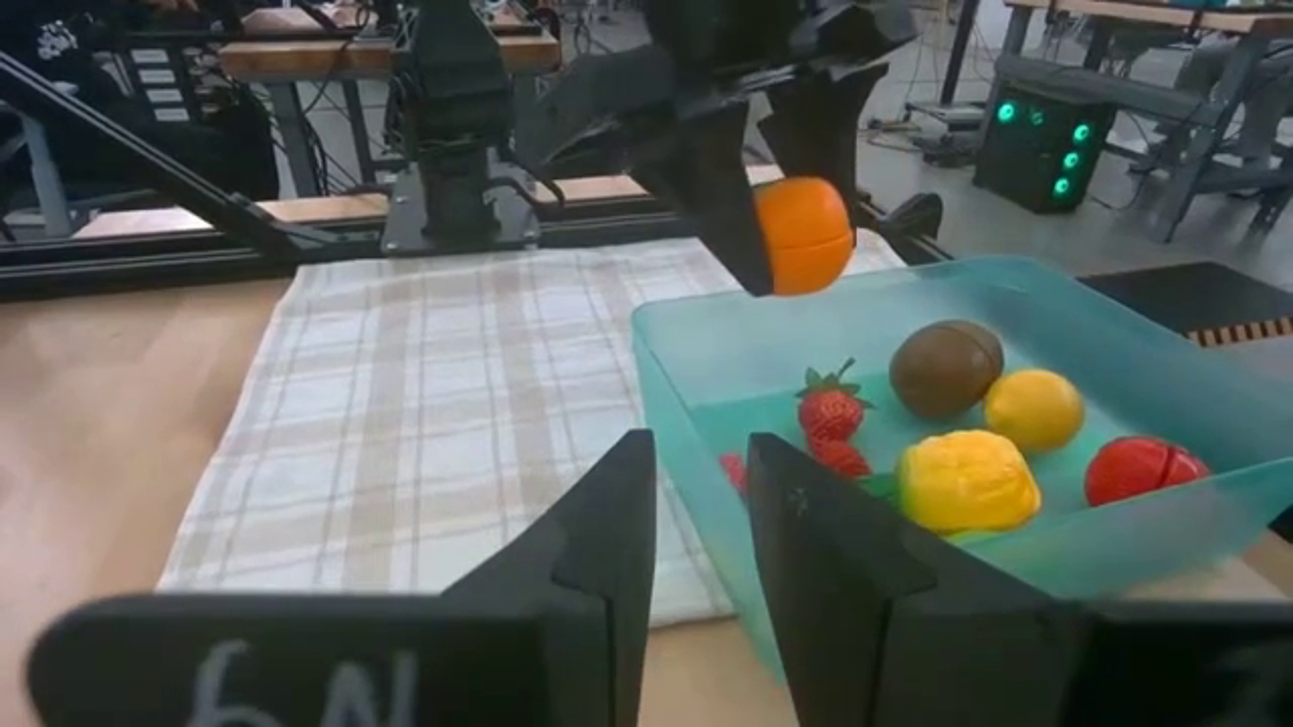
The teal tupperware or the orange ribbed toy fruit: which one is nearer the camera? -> Closer: the orange ribbed toy fruit
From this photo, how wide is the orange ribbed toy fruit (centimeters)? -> Something like 3.7 centimeters.
